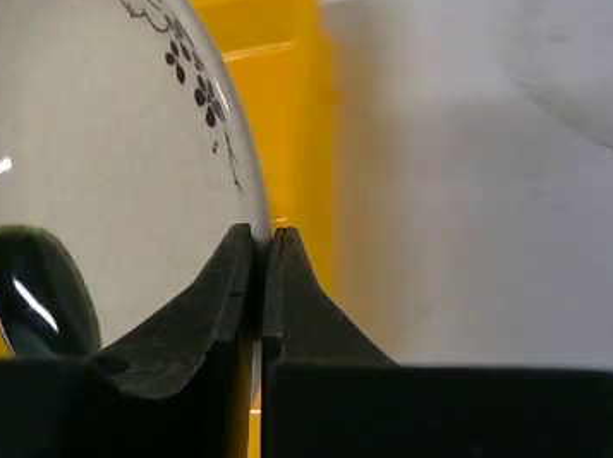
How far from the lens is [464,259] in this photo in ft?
1.186

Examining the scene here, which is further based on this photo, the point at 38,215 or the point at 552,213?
the point at 552,213

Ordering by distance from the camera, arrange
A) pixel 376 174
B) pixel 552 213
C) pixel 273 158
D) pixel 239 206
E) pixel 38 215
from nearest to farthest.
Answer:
pixel 239 206 < pixel 38 215 < pixel 552 213 < pixel 376 174 < pixel 273 158

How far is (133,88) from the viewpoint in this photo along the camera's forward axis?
0.181 meters

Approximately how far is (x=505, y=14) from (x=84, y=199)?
262 mm

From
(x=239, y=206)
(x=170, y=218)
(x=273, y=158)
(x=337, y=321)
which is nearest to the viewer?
(x=337, y=321)

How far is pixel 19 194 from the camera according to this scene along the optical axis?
0.745 feet

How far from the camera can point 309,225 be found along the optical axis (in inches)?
13.22

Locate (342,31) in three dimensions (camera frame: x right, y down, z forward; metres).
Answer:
(0.022, -0.122, 0.407)

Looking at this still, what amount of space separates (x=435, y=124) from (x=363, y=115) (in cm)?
4.4

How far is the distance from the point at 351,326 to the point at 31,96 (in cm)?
16.5

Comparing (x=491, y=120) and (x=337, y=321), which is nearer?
(x=337, y=321)

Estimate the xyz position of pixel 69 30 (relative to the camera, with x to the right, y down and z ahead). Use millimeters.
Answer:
(-70, -59, 193)

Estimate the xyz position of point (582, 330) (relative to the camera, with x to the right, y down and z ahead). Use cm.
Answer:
(13.3, 4.8, 33.5)

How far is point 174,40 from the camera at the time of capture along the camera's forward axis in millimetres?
163

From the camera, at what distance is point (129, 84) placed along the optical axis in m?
0.182

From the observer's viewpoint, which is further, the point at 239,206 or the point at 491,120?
the point at 491,120

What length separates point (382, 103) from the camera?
390mm

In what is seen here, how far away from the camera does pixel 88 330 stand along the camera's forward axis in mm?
220

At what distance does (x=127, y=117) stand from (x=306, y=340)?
0.398 feet

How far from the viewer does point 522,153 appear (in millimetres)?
355

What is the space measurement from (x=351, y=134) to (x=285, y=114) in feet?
0.149

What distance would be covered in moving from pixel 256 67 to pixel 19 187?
22.8cm
